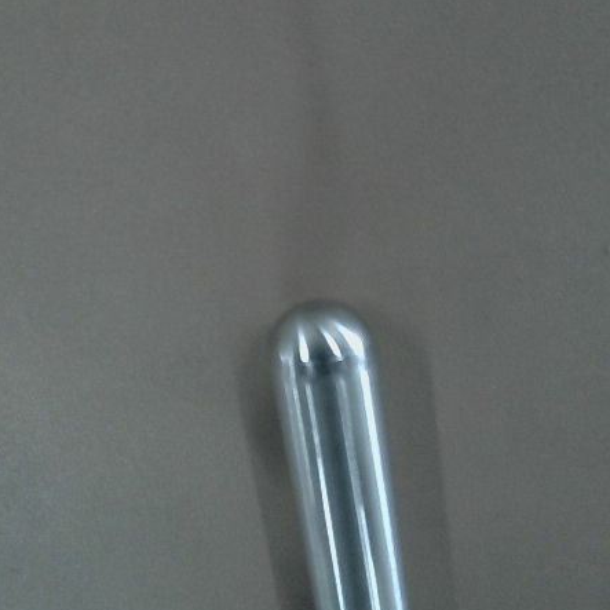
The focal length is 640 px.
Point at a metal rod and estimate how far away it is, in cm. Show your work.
Pixel: (325, 369)
Opposite edges: (294, 475), (386, 462)
Size in the image = √((386 - 294)² + (475 - 462)²) = 93 px
Real size ≈ 2.4 cm
Distance from the camera = focal length × real size / size in the image = 640 × 2.4 / 93 = 16.5 cm
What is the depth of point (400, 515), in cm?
17.7
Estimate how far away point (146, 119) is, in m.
0.139
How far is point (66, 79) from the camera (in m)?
0.136
